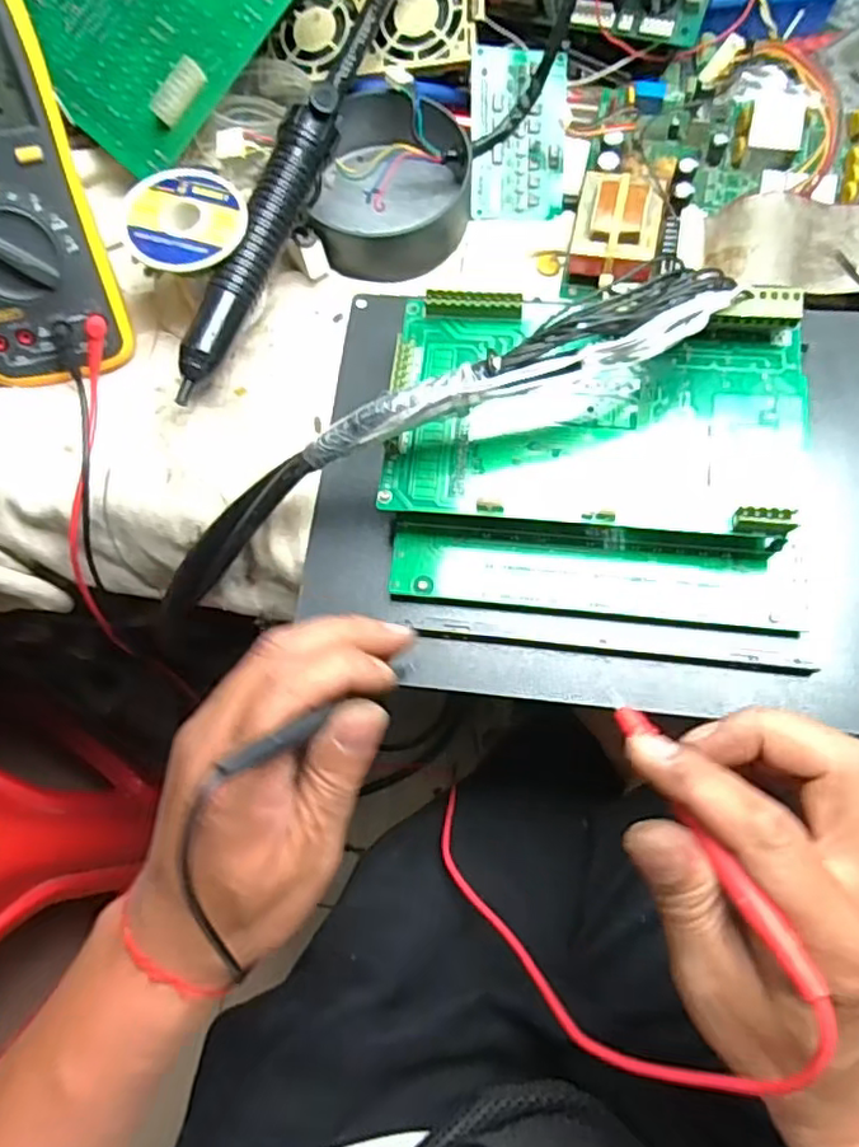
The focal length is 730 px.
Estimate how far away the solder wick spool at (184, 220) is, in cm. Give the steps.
Edge pixels: (122, 220), (247, 220)
Physical size: about 6.7 cm
Size in pixels = 247 - 122 = 125 px
Depth = focal length * physical size / size in pixels = 730 * 6.7 / 125 = 39.1 cm
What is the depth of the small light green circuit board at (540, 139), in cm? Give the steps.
Edge pixels: (516, 47), (516, 220)
Physical size: about 10.6 cm
Size in pixels = 220 - 47 = 173 px
Depth = focal length * physical size / size in pixels = 730 * 10.6 / 173 = 44.7 cm
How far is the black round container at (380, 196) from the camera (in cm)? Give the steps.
Edge pixels: (389, 88), (389, 283)
Physical size: about 11.8 cm
Size in pixels = 283 - 88 = 195 px
Depth = focal length * physical size / size in pixels = 730 * 11.8 / 195 = 44.2 cm
